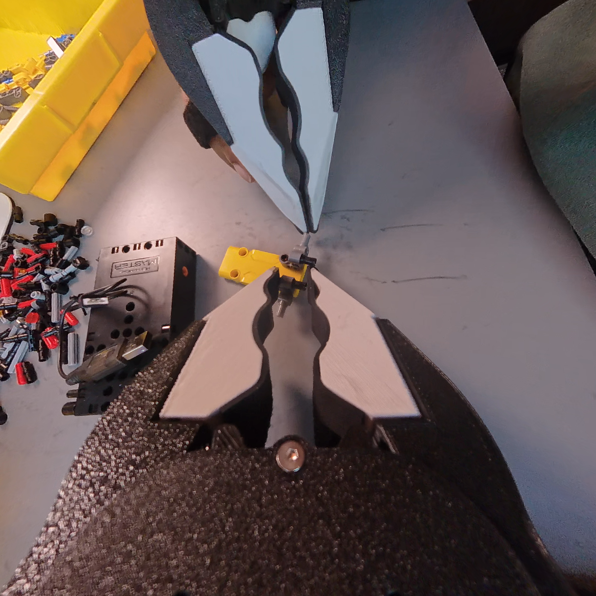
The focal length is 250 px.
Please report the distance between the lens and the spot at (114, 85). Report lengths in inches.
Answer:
around 9.1 inches
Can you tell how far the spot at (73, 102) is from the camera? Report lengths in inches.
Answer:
around 7.8 inches
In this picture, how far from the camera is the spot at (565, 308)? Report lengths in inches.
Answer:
around 5.4 inches
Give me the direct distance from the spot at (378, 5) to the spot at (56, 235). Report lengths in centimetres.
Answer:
around 34.5 centimetres
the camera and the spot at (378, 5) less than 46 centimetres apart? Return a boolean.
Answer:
true
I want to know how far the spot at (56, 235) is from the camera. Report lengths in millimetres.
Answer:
around 209 millimetres
